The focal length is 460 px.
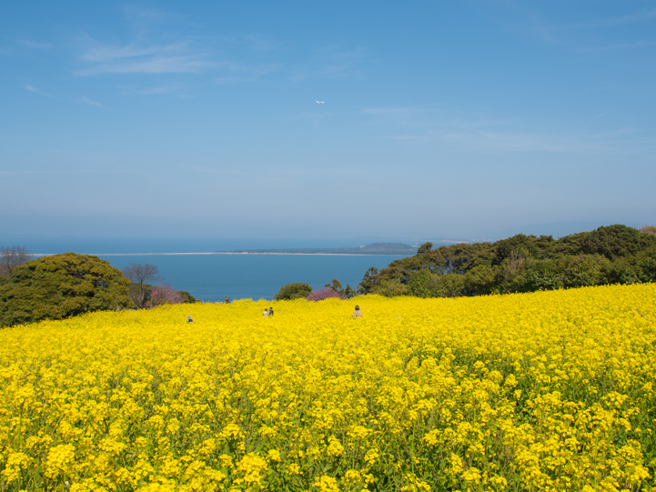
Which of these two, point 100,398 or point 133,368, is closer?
point 100,398

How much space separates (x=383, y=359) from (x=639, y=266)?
28.8 meters

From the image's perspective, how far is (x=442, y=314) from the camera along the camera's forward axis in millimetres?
17188

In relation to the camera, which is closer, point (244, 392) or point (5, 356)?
point (244, 392)

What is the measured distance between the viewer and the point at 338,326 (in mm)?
13489

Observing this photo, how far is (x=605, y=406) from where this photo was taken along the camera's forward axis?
6552 mm

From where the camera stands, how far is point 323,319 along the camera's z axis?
53.5 feet

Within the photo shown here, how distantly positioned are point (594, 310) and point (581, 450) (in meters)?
11.4

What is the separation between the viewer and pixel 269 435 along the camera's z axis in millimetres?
5007

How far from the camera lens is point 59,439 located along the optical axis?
189 inches

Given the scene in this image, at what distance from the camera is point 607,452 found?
16.4 ft

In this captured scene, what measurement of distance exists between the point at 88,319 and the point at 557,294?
25.6 meters

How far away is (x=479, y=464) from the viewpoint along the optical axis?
194 inches

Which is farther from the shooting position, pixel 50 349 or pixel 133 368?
pixel 50 349

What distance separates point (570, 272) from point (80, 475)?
33436mm

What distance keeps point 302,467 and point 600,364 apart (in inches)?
204

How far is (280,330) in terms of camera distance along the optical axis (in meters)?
13.1

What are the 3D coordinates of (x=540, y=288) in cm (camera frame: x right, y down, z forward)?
(1422, 291, 3207)

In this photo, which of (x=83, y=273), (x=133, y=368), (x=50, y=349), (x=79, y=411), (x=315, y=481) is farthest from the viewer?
(x=83, y=273)

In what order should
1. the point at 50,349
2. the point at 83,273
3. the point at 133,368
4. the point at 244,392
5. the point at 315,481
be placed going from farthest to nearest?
the point at 83,273 → the point at 50,349 → the point at 133,368 → the point at 244,392 → the point at 315,481

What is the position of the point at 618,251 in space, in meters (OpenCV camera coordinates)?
(30.25, 0.63, 50.47)

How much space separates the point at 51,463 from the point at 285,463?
2.19m

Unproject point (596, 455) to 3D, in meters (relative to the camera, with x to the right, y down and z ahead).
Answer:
(2.61, 2.05, 4.69)
